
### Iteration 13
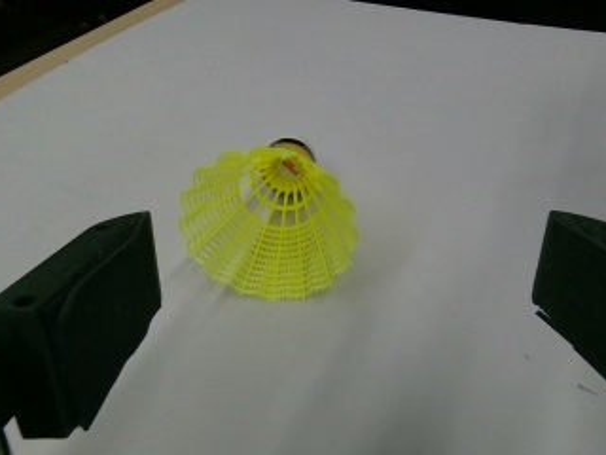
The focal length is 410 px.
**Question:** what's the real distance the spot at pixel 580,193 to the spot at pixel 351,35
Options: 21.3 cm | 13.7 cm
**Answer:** 21.3 cm


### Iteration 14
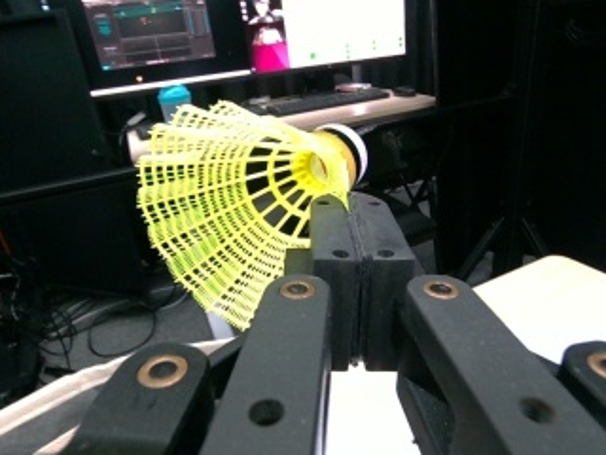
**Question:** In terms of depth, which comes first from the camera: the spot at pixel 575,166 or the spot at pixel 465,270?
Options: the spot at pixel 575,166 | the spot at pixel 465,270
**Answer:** the spot at pixel 575,166

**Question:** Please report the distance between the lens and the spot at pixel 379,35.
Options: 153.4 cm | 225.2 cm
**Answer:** 153.4 cm

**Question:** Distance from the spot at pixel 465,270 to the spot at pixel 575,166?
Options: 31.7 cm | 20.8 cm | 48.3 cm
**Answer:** 48.3 cm

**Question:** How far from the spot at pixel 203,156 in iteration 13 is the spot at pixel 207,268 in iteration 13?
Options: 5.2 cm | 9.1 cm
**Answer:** 9.1 cm

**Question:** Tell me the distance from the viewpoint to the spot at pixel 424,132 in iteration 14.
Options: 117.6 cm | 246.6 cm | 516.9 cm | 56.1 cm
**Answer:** 117.6 cm

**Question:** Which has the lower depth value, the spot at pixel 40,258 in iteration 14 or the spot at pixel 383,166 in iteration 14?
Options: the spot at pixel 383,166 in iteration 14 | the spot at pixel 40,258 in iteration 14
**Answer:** the spot at pixel 383,166 in iteration 14

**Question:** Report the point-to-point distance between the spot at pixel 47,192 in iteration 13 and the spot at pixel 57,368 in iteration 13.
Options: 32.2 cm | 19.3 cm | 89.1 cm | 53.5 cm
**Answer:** 19.3 cm

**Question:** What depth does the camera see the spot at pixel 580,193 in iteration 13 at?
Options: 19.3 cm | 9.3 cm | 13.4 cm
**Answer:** 19.3 cm

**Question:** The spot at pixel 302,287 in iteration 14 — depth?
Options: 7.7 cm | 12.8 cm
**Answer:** 7.7 cm

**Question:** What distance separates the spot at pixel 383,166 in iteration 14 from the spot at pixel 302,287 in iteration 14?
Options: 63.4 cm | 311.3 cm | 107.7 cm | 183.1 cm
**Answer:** 107.7 cm

